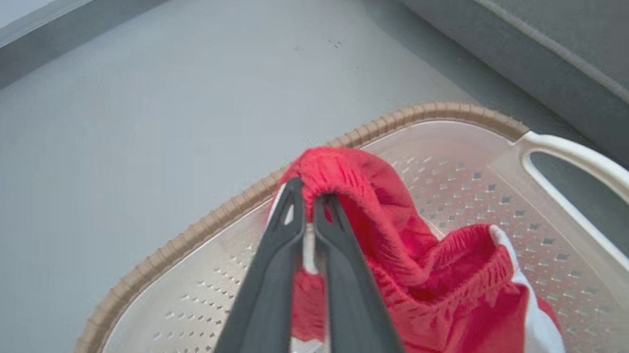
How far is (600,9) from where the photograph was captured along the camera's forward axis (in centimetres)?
22.7

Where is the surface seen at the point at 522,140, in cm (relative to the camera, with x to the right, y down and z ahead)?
(12.9, -2.2, 18.8)

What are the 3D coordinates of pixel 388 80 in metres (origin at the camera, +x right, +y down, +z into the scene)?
(0.101, -0.132, 0.409)

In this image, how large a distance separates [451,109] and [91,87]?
1.551 feet

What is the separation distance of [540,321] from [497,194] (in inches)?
3.39

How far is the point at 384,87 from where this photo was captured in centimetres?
40.3

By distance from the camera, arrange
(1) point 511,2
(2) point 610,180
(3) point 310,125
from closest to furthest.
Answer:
(2) point 610,180
(1) point 511,2
(3) point 310,125

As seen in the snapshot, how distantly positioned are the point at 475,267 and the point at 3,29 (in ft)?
1.837

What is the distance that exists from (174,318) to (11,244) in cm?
30.0

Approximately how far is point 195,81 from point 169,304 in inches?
13.05

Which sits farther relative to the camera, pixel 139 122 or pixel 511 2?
pixel 139 122

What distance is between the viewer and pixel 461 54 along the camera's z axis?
424 millimetres

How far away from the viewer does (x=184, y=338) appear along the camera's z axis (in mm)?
193

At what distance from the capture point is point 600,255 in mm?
183

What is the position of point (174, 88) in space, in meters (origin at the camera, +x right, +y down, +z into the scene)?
(-0.196, -0.124, 0.406)

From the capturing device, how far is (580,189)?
341 mm

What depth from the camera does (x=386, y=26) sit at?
1.483 feet

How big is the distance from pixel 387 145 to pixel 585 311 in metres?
0.176

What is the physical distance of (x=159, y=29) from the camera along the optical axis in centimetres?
45.6

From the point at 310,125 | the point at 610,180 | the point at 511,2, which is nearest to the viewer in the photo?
the point at 610,180

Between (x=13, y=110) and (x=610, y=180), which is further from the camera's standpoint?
(x=13, y=110)

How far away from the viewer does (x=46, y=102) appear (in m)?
0.400

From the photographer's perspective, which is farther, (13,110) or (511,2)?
(13,110)
